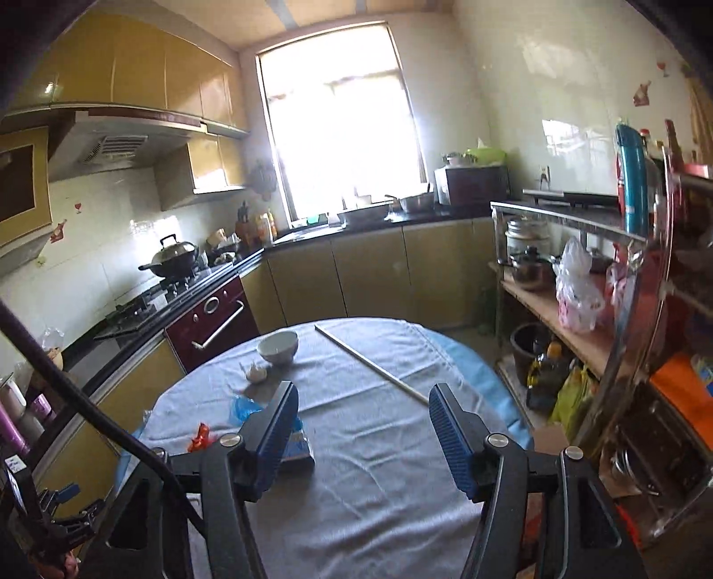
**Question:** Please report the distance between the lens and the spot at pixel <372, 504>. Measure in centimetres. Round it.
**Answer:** It's 31cm away.

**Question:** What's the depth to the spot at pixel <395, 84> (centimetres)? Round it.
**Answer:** About 157cm.

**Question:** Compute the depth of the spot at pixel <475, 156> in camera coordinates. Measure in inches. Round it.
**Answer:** 56in.

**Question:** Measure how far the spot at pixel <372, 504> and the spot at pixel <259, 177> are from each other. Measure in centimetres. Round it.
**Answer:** 227cm or so.

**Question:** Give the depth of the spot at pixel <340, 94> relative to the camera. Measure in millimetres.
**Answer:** Looks like 1645mm.

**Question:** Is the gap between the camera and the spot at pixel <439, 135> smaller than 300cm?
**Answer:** yep

